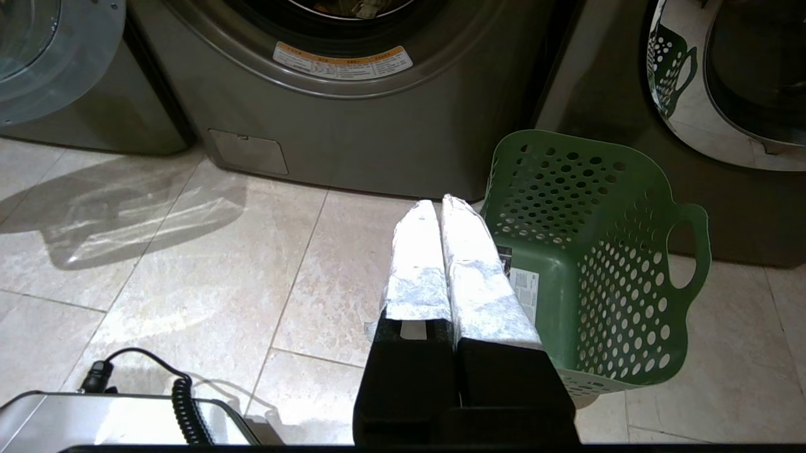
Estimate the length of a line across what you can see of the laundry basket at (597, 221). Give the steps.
Physical span ≈ 39.2 cm
Endpoints: (561, 134), (663, 382)
Span in the image = √((663 - 561)² + (382 - 134)²) = 268 px
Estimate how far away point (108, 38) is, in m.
0.60
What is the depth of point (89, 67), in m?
0.62
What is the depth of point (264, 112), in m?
0.79
